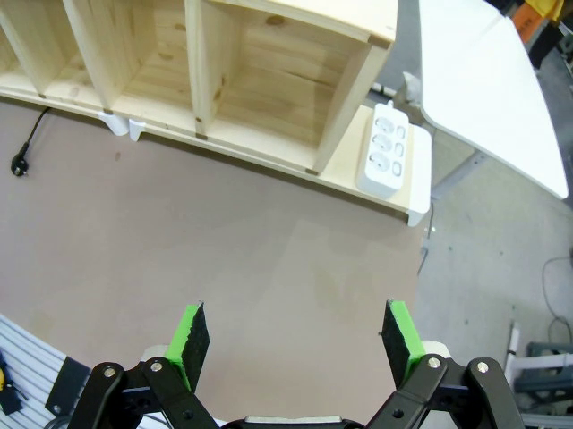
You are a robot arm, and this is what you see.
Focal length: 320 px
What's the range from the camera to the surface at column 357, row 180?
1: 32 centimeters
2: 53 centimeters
2

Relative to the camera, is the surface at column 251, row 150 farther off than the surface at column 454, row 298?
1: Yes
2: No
2

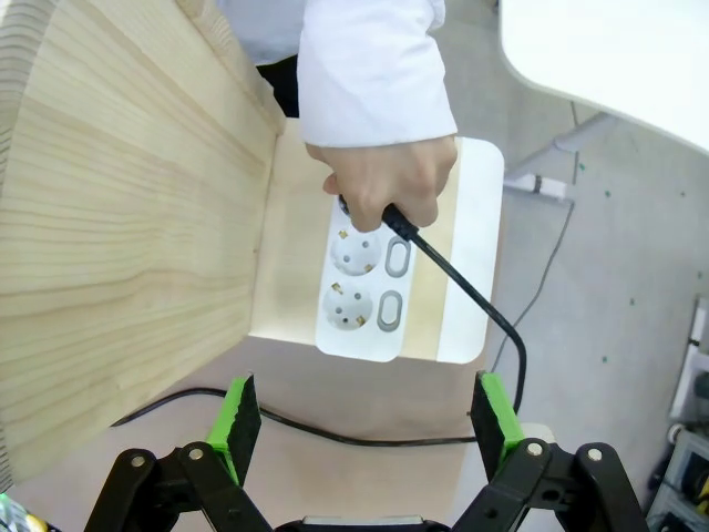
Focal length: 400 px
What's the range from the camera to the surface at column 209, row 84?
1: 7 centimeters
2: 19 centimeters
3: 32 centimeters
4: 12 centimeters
2

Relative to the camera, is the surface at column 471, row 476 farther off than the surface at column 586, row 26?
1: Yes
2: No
1

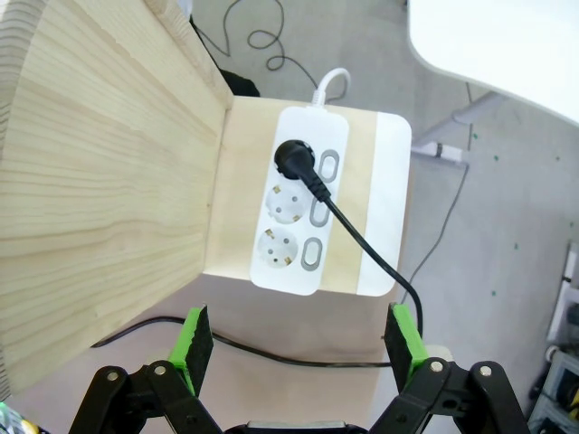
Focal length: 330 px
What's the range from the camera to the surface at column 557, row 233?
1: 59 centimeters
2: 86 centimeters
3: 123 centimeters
3

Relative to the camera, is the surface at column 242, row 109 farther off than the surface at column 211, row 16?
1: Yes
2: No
2

